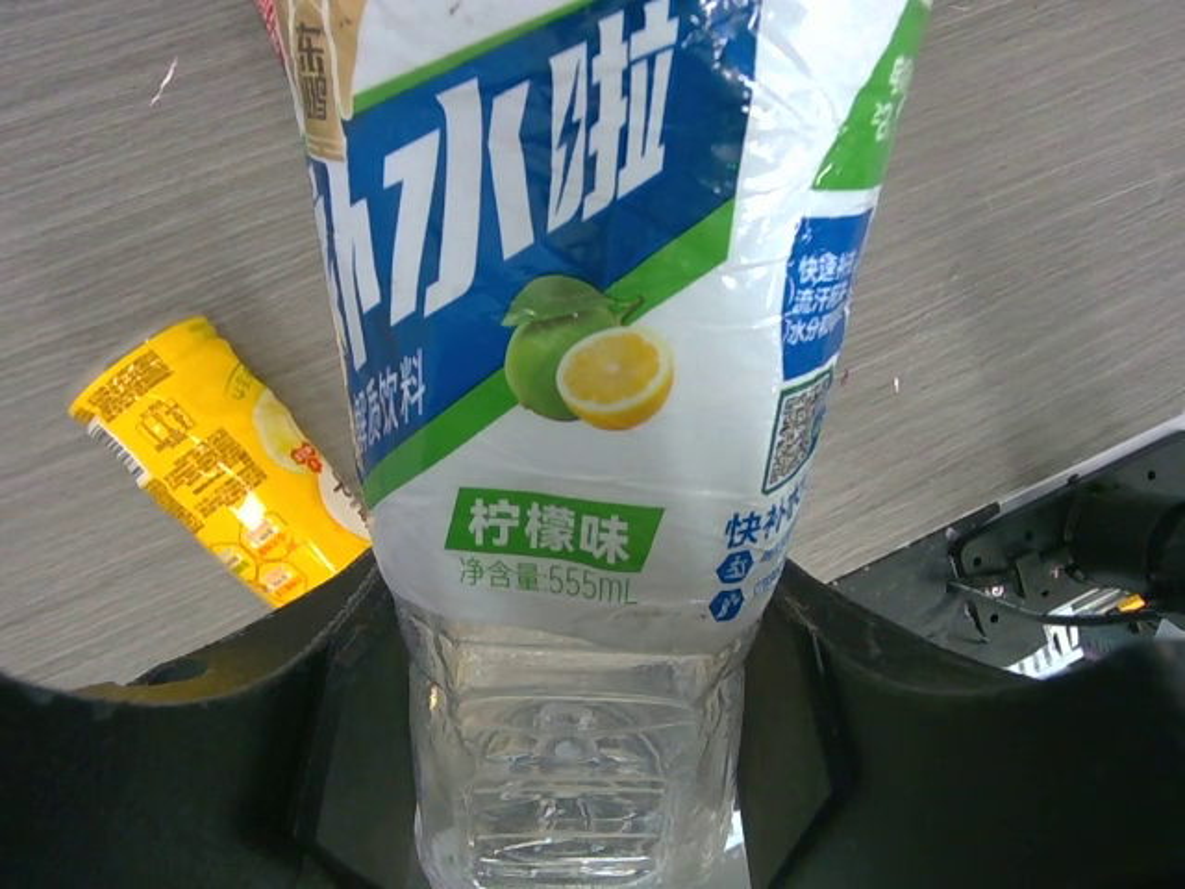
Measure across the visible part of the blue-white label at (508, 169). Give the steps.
Real span ≈ 2.3 cm
Endpoints: (438, 77), (597, 286)
Span in pixels = √((597 - 438)² + (286 - 77)²) = 263 px
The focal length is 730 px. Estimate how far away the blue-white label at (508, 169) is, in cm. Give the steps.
Depth = focal length × real span / span in pixels = 730 × 2.3 / 263 = 6.4 cm
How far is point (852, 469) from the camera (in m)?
0.436
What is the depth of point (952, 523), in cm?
45.5
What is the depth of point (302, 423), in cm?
36.7
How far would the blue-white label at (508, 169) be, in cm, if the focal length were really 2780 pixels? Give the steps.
Depth = focal length × real span / span in pixels = 2780 × 2.3 / 263 = 24.3 cm
